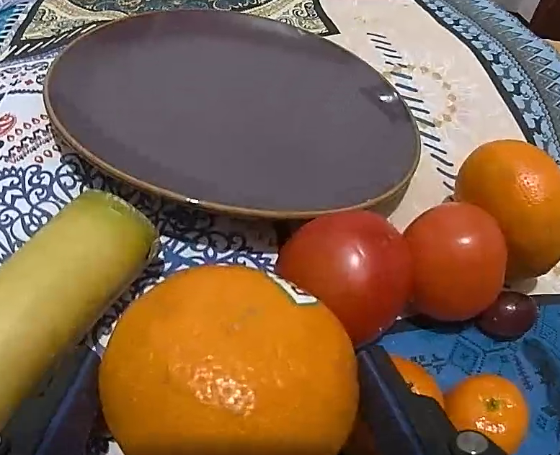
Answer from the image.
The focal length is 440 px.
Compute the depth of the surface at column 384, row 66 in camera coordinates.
Its depth is about 27.7 centimetres.
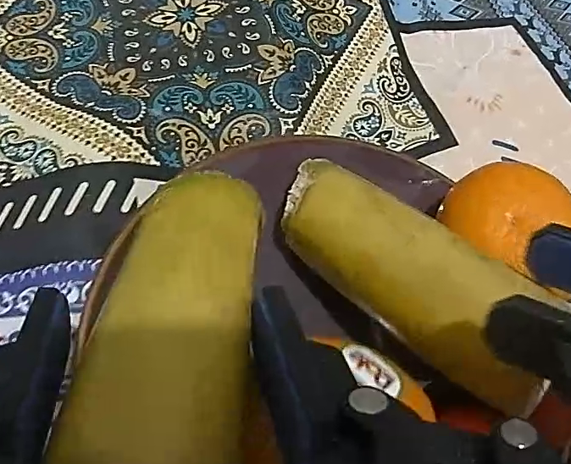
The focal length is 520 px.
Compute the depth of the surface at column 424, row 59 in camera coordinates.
Its depth is about 26.7 centimetres.
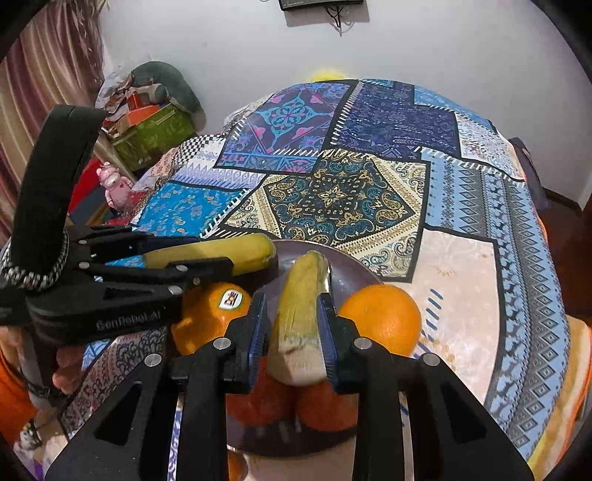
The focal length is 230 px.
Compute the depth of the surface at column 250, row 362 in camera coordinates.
Its depth is about 7.2 centimetres.
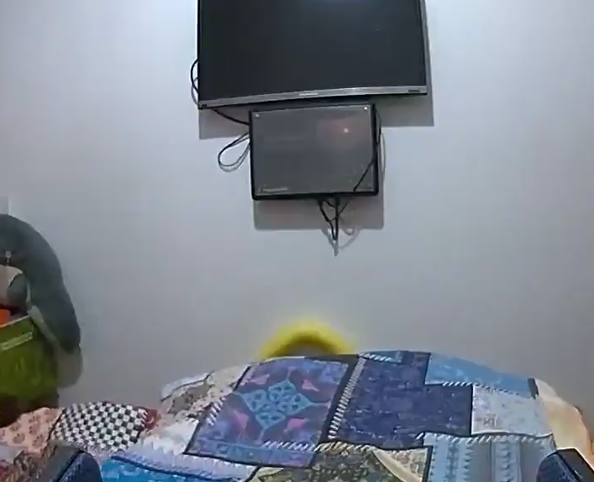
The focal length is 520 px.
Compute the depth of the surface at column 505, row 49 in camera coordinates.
Its depth is about 151.7 centimetres.
